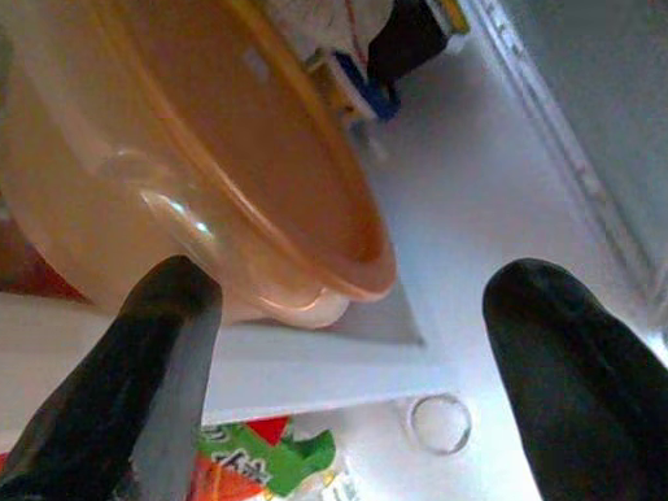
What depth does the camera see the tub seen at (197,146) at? 110 mm
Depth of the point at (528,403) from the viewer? 86 mm
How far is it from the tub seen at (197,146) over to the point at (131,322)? 48 mm
